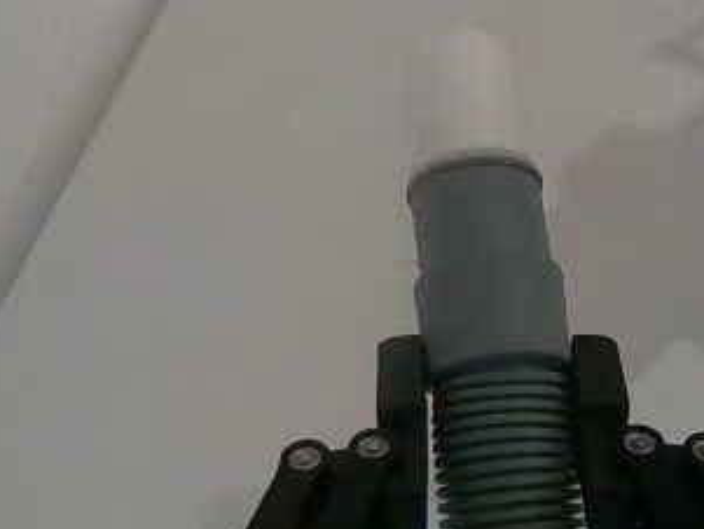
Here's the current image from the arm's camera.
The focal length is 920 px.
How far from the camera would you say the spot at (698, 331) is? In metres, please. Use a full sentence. The z-distance from the camera to the spot at (698, 331) is 0.282 metres.
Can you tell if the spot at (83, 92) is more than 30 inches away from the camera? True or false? False
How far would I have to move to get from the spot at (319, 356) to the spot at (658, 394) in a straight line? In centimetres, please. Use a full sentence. The real-world distance between the spot at (319, 356) and the spot at (658, 394) is approximately 10.8 centimetres.
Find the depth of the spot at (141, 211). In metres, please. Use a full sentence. Seen from the camera, the spot at (141, 211) lies at a depth of 0.350 metres.
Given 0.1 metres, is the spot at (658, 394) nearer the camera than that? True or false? False
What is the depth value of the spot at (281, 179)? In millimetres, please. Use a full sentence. The depth of the spot at (281, 179) is 347 millimetres.
